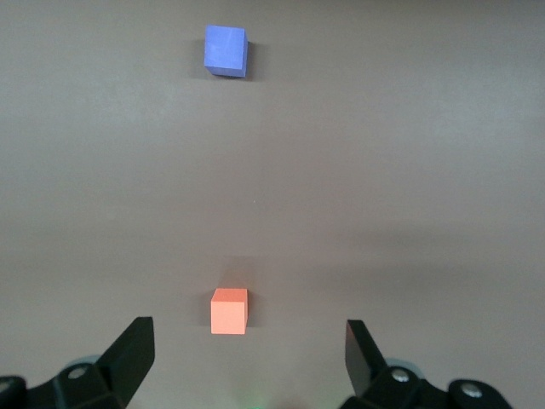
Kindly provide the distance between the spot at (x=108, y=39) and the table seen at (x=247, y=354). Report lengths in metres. 0.638 metres.
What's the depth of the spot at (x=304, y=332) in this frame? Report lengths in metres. 0.658 metres.
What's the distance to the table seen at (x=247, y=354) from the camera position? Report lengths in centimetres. 66.7 centimetres.
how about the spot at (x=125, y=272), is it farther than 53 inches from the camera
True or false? False.
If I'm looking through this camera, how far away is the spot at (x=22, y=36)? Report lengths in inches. 21.8 inches.
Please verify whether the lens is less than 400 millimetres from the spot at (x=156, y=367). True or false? False.
